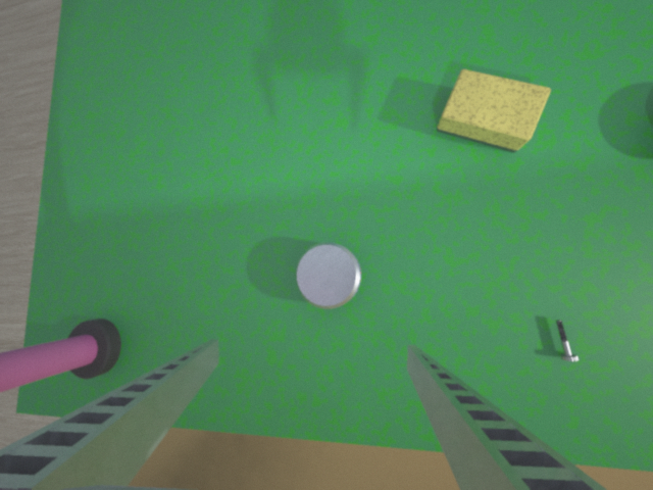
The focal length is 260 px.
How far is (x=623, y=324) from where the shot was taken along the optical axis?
28.4 cm

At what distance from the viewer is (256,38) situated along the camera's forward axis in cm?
43.1

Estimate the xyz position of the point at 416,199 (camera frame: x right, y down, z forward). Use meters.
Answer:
(0.123, -0.062, 0.346)

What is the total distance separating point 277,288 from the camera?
371 millimetres

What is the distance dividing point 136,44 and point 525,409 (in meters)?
0.84

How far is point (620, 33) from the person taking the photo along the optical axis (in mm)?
319

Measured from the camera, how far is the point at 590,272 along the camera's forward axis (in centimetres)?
29.6

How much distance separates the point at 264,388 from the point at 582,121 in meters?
0.54

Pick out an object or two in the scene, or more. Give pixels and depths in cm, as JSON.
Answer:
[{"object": "sponge", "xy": [493, 110], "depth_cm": 30.5}, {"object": "can", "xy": [328, 275], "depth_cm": 32.3}, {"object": "bolt", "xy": [565, 343], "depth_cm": 28.5}]

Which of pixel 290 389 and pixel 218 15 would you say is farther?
pixel 218 15

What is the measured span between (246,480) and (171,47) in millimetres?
749

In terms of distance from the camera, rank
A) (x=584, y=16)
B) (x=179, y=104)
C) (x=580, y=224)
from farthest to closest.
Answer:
1. (x=179, y=104)
2. (x=584, y=16)
3. (x=580, y=224)

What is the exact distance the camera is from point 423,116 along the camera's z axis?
1.173ft

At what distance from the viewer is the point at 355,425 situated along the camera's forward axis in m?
0.33

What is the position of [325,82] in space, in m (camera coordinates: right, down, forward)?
(-0.001, -0.252, 0.395)

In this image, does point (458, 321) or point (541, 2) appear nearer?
point (458, 321)

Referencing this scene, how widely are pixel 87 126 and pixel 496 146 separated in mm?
701

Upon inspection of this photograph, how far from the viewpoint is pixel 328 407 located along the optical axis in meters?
0.34
